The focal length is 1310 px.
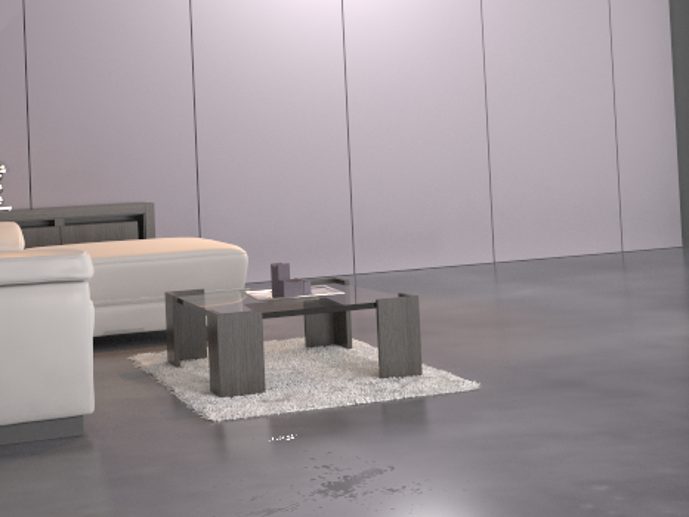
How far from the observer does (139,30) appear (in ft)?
26.5

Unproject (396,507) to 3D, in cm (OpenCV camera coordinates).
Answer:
(12, 54, 294)

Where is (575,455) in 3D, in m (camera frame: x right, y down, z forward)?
(0.58, 0.49, 3.30)

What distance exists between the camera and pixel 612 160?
30.0 ft

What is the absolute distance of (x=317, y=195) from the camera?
849 cm

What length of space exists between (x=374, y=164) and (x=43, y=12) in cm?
230

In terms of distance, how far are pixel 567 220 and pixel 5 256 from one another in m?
5.81

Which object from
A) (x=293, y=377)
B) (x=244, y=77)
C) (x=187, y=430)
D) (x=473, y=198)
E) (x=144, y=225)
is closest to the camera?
(x=187, y=430)

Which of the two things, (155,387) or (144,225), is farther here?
(144,225)

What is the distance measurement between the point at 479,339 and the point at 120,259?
1.57 meters

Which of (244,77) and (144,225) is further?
(244,77)

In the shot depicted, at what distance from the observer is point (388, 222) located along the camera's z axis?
28.4ft

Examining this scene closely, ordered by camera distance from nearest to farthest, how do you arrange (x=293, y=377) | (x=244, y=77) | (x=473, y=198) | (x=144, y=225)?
1. (x=293, y=377)
2. (x=144, y=225)
3. (x=244, y=77)
4. (x=473, y=198)

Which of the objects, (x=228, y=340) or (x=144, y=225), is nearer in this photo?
(x=228, y=340)

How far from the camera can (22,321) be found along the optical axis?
151 inches

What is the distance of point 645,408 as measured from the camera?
3.82m

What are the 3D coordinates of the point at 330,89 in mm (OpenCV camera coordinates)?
(-92, -1098, 8476)

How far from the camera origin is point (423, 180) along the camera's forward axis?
8.72 metres

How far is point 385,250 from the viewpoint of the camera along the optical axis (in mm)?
8660

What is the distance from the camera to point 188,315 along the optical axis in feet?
17.0

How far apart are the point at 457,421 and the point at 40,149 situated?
4793mm

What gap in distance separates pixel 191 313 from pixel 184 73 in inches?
131

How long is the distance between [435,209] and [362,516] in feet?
19.6
